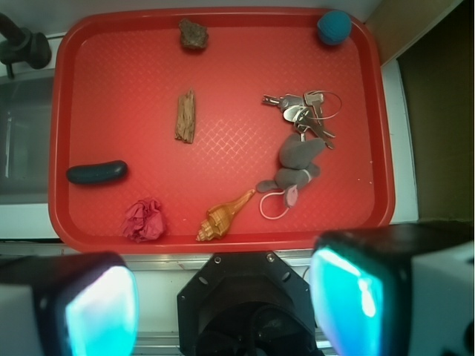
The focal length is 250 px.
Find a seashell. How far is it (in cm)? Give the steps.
Location: (222, 216)
Endpoints: (215, 207), (233, 220)
Span in the image = √((233 − 215)² + (220 − 207)²) = 22 px
Physical span ≈ 2.5 cm
Depth = focal length × physical span / span in the image = 250 × 2.5 / 22 = 28.4 cm
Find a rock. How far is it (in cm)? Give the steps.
Location: (194, 33)
Endpoints: (193, 22), (193, 50)
Span in the image = 50 − 22 = 28 px
Physical span ≈ 3.4 cm
Depth = focal length × physical span / span in the image = 250 × 3.4 / 28 = 30.4 cm
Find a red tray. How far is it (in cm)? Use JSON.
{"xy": [67, 112], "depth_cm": 29.6}
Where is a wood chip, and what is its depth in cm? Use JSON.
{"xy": [186, 116], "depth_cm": 28.9}
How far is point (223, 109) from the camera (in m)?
0.305
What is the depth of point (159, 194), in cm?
29.5
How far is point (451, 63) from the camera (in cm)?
23.6
